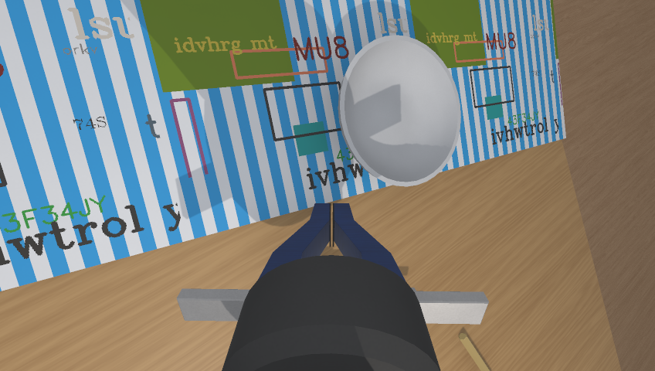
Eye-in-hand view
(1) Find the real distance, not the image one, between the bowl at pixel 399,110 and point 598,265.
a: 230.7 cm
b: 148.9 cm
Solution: a
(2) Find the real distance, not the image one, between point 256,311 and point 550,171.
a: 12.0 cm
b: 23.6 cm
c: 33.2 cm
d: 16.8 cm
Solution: c
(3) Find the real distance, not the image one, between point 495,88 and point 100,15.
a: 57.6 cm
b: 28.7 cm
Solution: b
